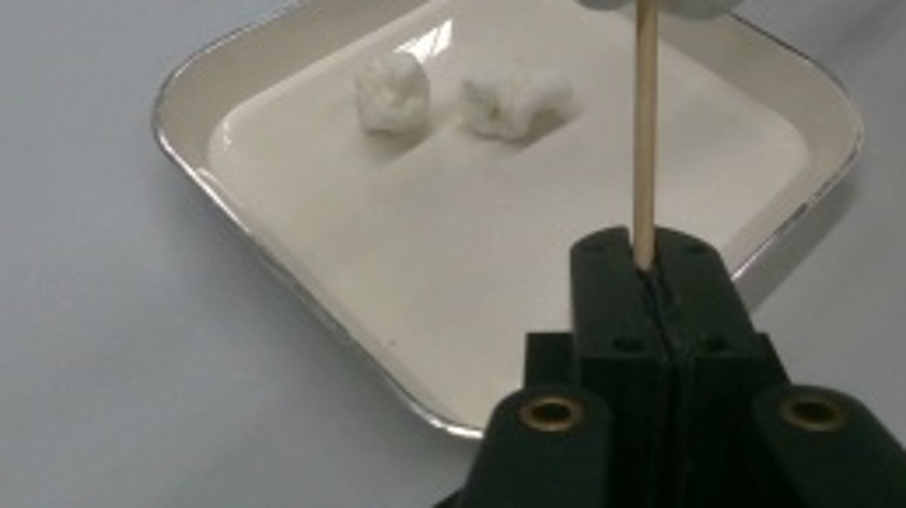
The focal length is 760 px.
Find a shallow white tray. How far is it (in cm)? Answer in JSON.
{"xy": [418, 229], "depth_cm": 19.9}
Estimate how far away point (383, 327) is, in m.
0.181
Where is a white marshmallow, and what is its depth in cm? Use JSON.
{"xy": [393, 82], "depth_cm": 20.3}
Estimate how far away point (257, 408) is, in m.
0.169
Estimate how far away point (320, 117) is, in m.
0.220
